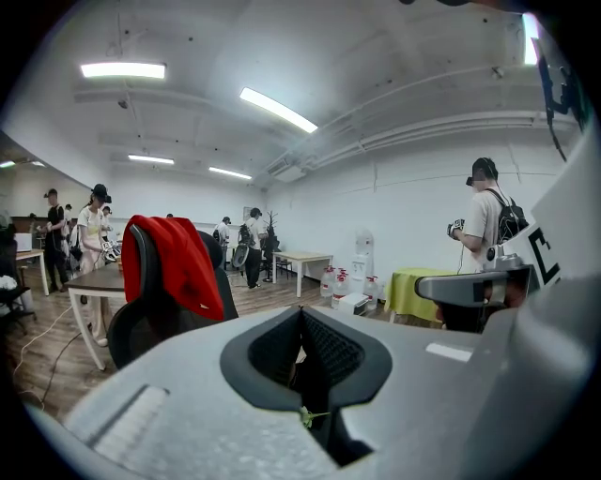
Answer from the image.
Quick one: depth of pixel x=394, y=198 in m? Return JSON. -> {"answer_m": 2.31}
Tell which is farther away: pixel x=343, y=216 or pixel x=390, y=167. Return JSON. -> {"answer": "pixel x=343, y=216"}
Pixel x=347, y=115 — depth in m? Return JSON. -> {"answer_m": 2.26}
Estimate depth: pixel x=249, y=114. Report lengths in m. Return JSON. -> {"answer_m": 2.32}
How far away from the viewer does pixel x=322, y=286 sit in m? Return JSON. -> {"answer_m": 2.73}
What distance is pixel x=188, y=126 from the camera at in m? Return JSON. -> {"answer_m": 2.30}
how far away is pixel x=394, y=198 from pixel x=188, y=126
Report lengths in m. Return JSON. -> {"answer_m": 4.84}
